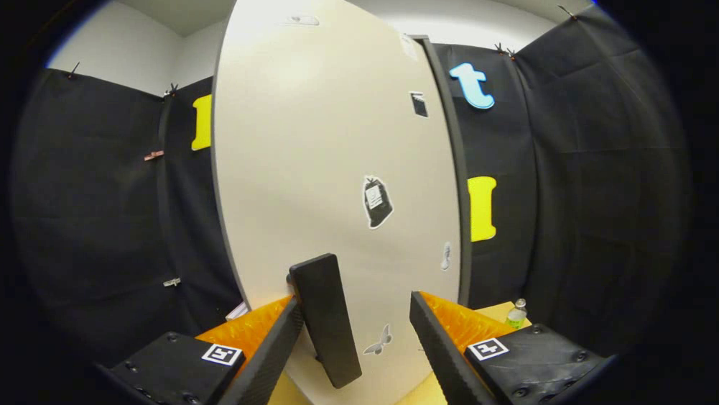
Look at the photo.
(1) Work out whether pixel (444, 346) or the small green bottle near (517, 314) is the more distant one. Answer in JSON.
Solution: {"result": "small green bottle near (517, 314)"}
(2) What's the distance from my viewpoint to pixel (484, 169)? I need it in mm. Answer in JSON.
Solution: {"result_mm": 822}
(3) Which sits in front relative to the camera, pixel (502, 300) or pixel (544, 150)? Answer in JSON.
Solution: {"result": "pixel (544, 150)"}
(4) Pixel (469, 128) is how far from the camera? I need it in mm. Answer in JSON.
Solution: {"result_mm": 805}
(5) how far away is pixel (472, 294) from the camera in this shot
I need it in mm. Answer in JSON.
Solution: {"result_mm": 879}
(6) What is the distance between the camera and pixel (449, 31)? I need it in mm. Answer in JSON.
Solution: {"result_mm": 778}
